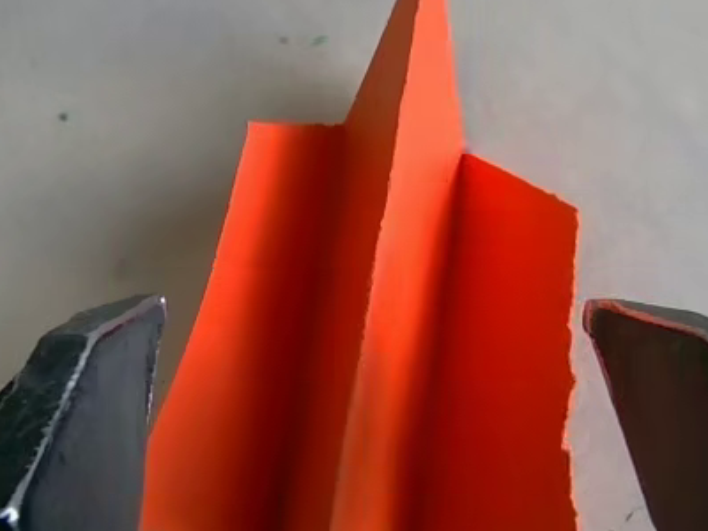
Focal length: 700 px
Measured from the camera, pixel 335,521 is 10 centimetres away.
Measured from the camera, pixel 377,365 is 11 centimetres away.
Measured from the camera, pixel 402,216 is 12 centimetres away.
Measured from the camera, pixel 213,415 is 11 centimetres away.
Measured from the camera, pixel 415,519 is 11 centimetres away.
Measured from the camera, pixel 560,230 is 13 centimetres away.
